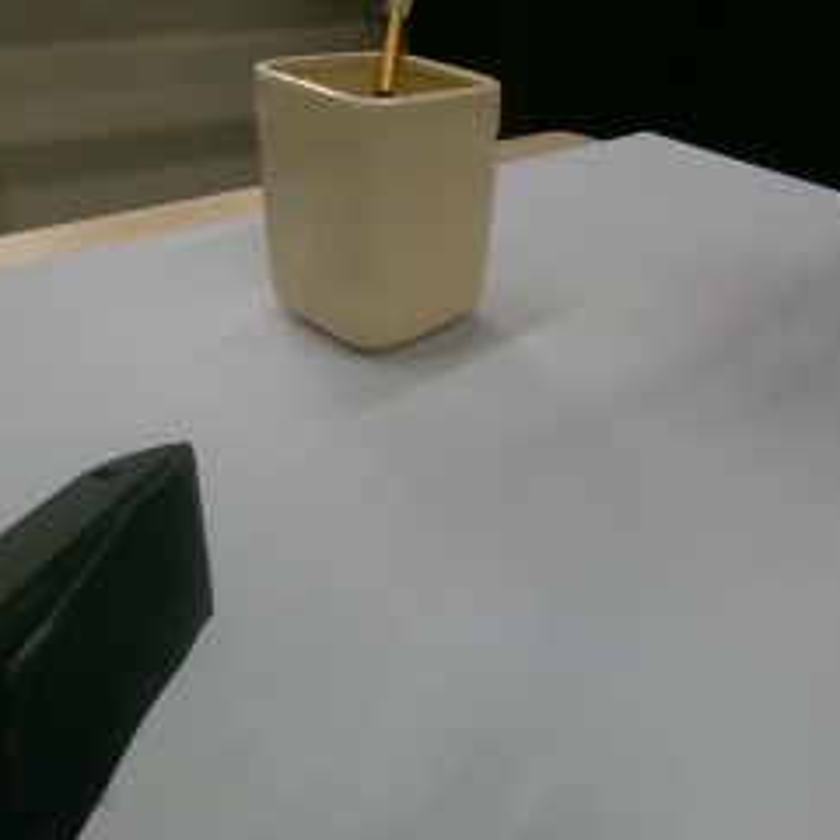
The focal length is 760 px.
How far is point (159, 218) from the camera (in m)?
0.502
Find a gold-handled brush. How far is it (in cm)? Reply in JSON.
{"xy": [390, 40], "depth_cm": 34.2}
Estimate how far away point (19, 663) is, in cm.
5.8
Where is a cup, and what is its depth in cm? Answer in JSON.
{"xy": [376, 166], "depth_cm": 28.5}
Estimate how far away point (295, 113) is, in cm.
29.2
